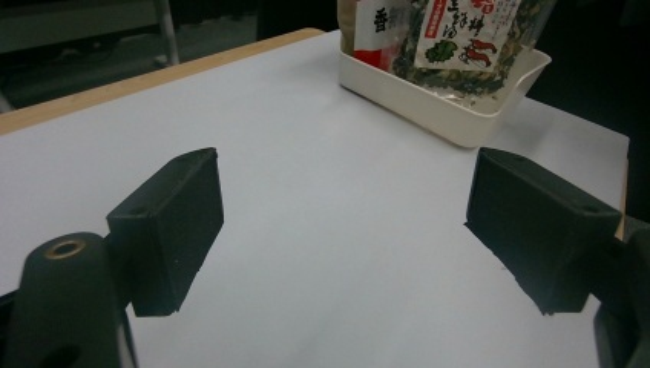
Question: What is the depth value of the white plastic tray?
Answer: 37.3 centimeters.

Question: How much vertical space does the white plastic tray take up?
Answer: 8.9 centimeters.

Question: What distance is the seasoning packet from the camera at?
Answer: 39.2 centimeters.

